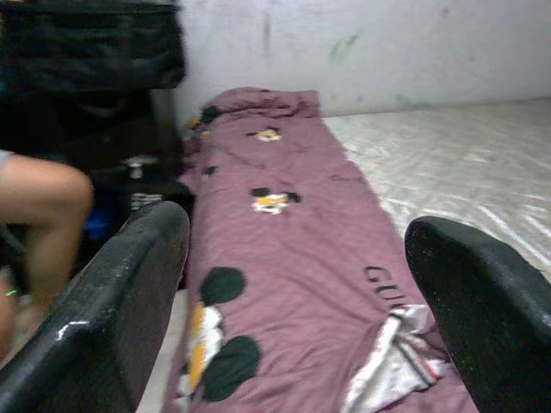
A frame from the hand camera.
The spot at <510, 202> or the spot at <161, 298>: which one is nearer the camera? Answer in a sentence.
I'd say the spot at <161, 298>.
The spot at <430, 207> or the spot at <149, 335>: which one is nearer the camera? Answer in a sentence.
I'd say the spot at <149, 335>.
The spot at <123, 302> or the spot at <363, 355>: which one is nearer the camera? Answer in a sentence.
I'd say the spot at <123, 302>.
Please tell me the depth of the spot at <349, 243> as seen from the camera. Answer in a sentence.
It's about 710 millimeters away.
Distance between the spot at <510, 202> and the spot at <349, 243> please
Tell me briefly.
roughly 481 millimeters
